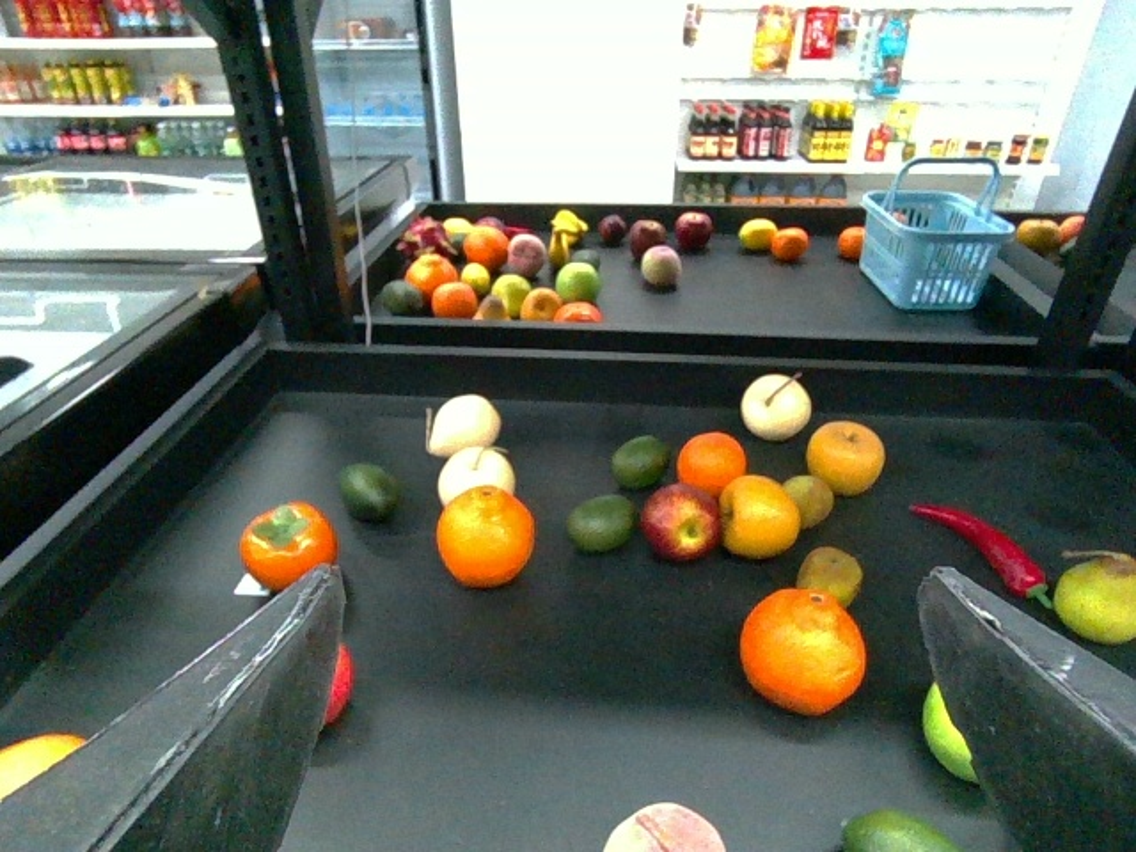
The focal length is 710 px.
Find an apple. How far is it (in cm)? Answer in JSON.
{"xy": [680, 520], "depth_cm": 71.1}
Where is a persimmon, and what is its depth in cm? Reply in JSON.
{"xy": [286, 542], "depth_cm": 67.8}
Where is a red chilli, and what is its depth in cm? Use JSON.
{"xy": [984, 545], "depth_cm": 73.3}
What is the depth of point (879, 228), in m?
1.405
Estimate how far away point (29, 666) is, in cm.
62.1
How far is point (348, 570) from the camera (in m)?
0.731
